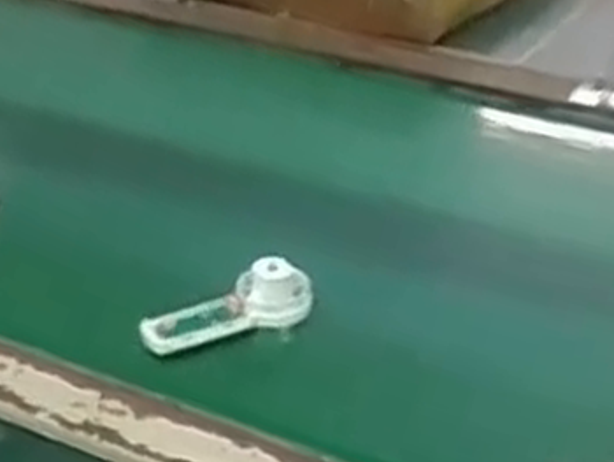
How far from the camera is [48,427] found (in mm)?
637

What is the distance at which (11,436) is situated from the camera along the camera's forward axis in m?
0.629

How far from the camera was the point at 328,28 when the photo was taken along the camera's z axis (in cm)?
102.4

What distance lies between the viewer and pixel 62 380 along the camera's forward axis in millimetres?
669

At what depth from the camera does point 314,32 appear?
3.378 ft

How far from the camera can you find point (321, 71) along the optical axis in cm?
101.3

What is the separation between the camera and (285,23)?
1.041m

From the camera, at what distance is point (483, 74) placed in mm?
968

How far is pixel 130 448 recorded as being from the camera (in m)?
0.624
